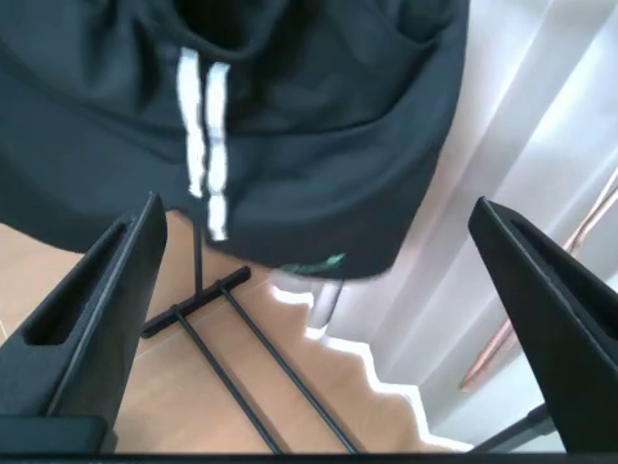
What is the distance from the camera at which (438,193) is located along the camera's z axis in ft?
2.77

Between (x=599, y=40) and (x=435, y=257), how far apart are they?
494 millimetres

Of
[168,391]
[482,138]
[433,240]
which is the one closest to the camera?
[482,138]

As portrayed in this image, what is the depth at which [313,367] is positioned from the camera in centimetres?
126.2

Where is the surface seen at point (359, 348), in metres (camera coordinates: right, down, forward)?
(0.158, 0.367, 1.310)

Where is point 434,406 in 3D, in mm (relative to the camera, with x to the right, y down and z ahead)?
(340, 476, 1139)

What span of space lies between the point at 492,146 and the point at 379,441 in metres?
0.86

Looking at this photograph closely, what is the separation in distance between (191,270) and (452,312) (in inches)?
34.44

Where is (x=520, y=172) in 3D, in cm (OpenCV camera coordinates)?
(33.0, -9.4, 66.1)

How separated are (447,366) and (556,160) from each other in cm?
62.6

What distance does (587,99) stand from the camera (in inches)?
22.01

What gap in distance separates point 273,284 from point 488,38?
39.97 inches

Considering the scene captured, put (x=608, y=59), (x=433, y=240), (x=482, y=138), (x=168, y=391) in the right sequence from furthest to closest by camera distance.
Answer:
(x=168, y=391) > (x=433, y=240) > (x=482, y=138) > (x=608, y=59)

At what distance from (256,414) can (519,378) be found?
671mm

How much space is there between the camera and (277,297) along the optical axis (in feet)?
4.62

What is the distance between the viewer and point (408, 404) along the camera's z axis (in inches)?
48.60

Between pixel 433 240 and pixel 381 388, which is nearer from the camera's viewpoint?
pixel 433 240

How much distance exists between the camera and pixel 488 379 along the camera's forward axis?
90.8cm

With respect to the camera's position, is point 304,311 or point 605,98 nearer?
point 605,98

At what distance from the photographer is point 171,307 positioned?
128.2cm

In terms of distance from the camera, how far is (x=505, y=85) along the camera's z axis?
0.67 meters

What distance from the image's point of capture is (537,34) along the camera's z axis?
59.7 centimetres

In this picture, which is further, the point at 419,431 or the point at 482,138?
the point at 419,431
